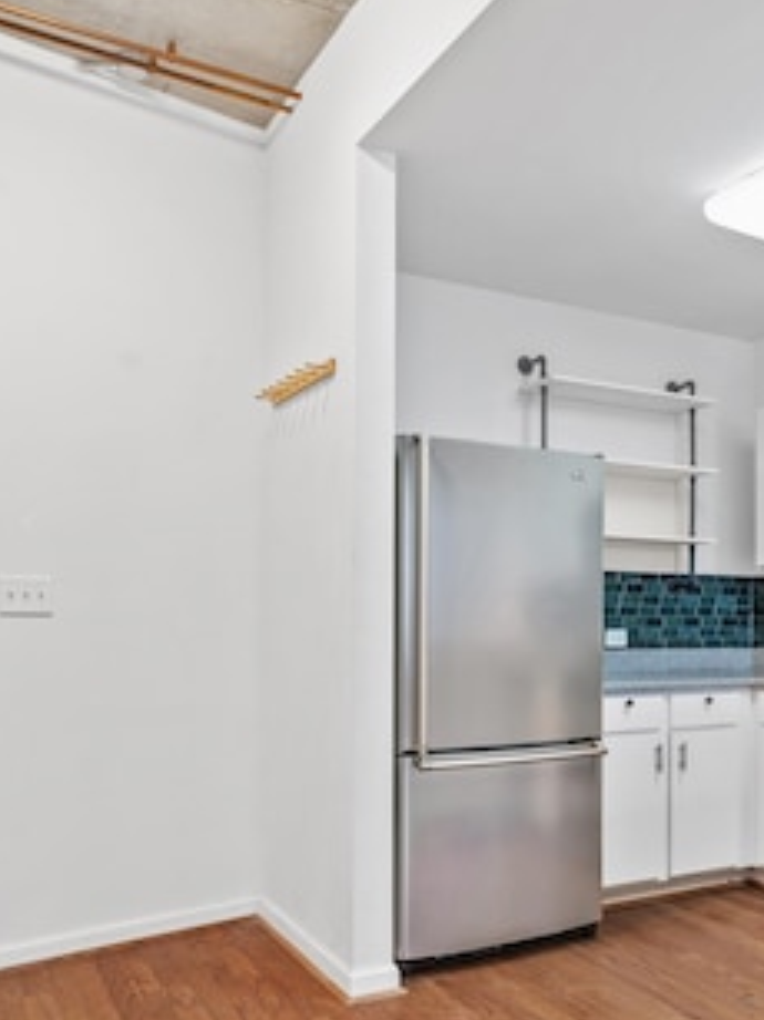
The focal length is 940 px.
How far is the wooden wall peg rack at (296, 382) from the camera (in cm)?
318.8
